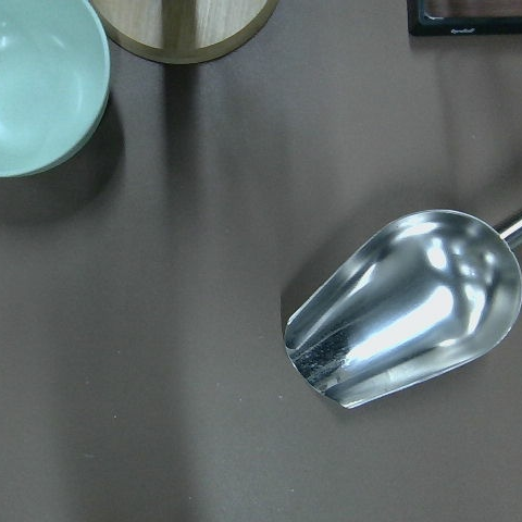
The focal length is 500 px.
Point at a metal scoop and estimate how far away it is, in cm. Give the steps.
Location: (426, 298)
Endpoints: (287, 353), (514, 256)
Apparent size = √((514 - 287)² + (353 - 256)²) = 247 px
Real size ≈ 15.1 cm
Depth = focal length · real size / apparent size = 500 · 15.1 / 247 = 30.6 cm
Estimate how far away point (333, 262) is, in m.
0.350
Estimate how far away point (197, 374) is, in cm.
34.9
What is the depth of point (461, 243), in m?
0.316
